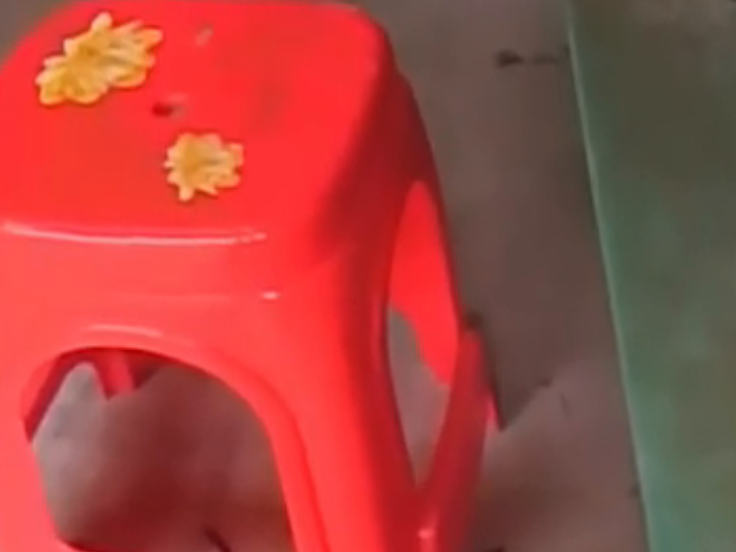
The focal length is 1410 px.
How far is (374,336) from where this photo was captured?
1036 mm

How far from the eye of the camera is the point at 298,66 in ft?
3.17

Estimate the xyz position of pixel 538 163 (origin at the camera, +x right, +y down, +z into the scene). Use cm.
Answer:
(20.5, -13.6, 168.3)

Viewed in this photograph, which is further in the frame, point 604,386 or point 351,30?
point 604,386

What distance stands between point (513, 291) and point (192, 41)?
0.88 meters

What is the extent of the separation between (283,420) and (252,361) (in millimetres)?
75

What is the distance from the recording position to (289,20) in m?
1.02

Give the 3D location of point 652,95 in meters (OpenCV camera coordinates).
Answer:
(0.155, -0.099, 0.760)

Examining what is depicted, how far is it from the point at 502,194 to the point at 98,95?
0.78 metres

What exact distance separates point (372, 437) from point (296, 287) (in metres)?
0.16

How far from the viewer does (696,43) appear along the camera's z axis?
2.517 feet

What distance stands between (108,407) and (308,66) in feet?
1.97

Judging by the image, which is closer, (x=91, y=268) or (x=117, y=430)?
(x=91, y=268)

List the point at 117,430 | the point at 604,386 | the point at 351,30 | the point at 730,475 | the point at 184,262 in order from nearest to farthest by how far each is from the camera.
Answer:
the point at 730,475 → the point at 184,262 → the point at 351,30 → the point at 604,386 → the point at 117,430

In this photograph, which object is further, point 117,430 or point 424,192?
point 117,430

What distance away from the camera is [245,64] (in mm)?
971

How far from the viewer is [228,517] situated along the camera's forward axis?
4.385 feet

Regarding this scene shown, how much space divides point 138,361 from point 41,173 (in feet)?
1.43

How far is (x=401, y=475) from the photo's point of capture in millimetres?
1100

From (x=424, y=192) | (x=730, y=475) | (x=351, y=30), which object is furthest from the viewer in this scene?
(x=424, y=192)

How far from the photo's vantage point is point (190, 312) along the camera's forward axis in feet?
3.10

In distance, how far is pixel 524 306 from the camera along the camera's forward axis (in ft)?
6.05

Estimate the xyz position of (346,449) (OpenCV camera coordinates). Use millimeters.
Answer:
(-16, 132, 1079)
